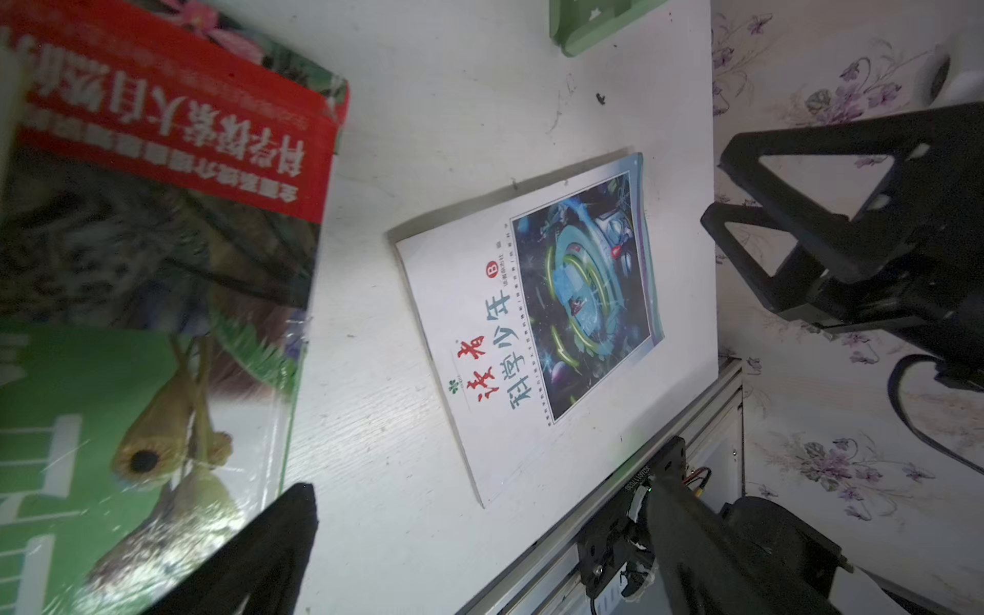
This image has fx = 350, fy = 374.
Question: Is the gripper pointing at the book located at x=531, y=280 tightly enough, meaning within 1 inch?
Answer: No.

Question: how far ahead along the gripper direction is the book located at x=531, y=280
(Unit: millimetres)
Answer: 185 millimetres.

